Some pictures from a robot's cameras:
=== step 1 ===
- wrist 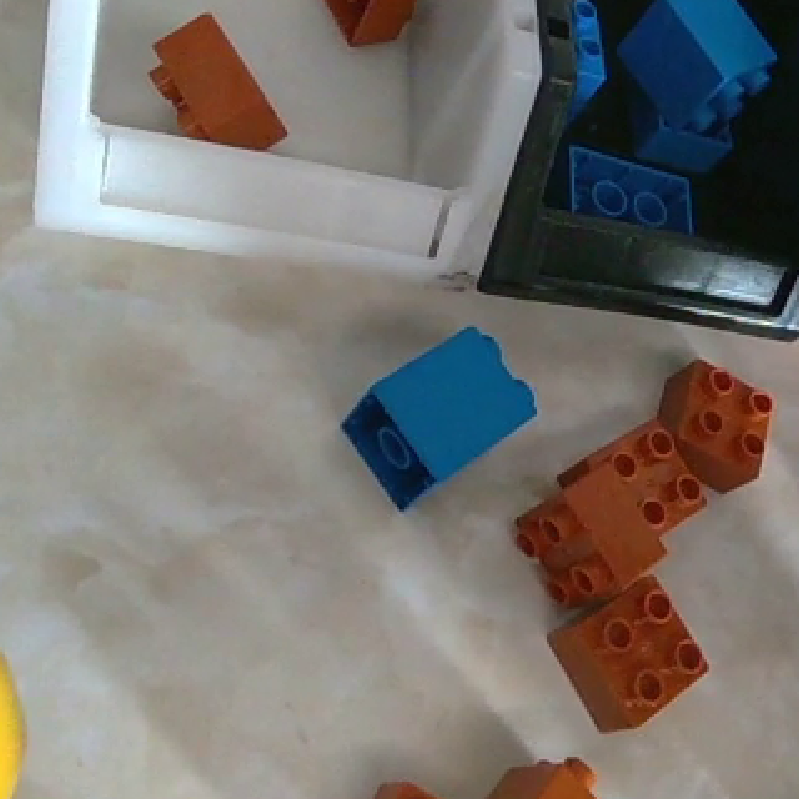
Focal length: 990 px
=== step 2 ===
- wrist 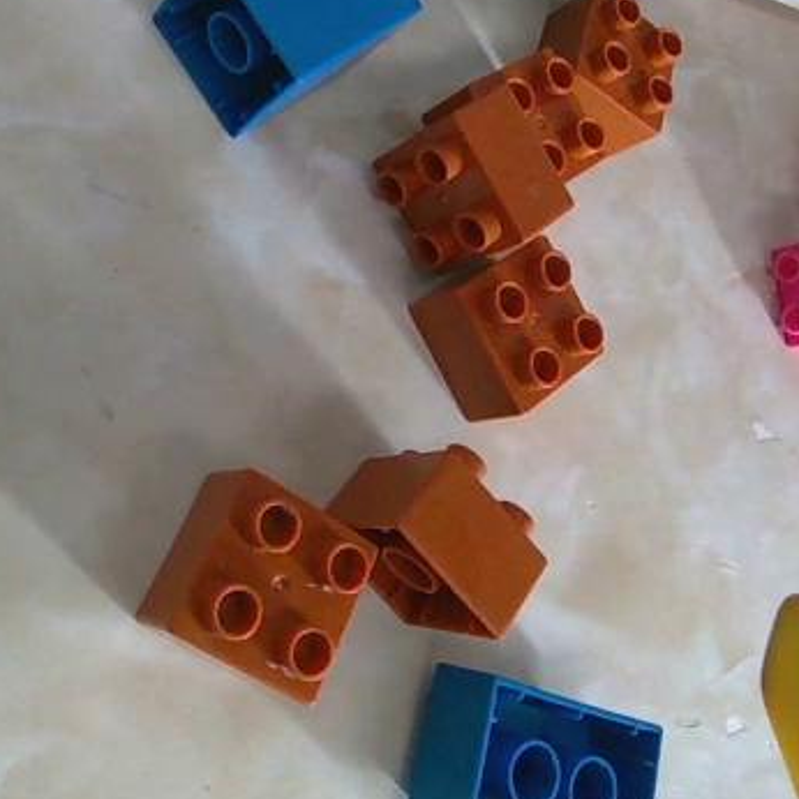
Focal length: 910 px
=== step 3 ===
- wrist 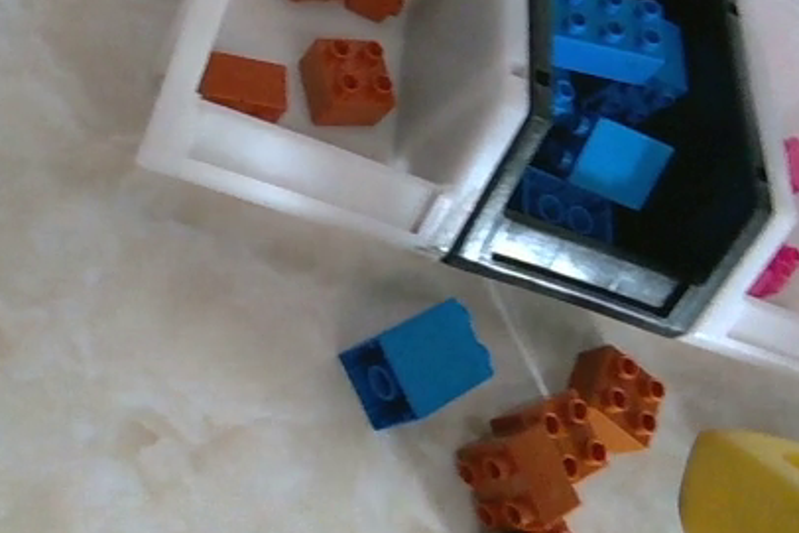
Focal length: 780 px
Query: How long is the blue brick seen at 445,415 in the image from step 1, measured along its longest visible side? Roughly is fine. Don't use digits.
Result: Fifty millimetres.
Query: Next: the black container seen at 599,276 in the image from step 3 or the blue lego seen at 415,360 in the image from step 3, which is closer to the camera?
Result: The blue lego.
